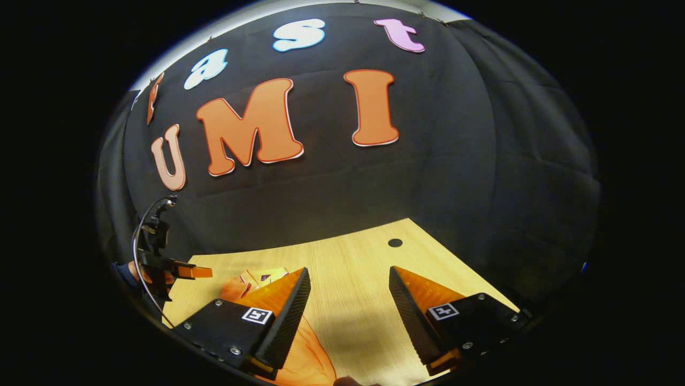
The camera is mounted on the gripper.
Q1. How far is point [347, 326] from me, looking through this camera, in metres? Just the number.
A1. 0.289

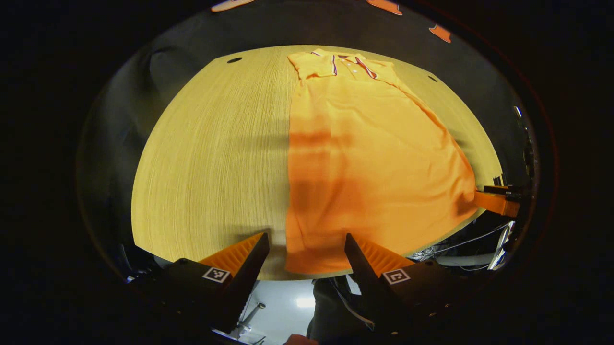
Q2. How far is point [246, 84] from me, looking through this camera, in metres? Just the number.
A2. 0.243

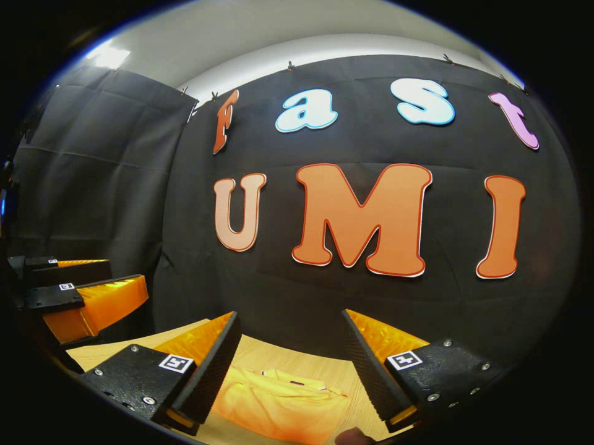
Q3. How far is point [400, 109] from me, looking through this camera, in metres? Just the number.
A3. 0.439

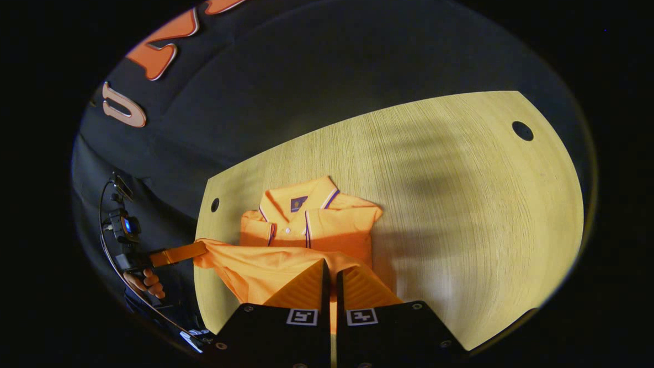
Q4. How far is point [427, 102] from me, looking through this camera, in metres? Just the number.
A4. 0.287

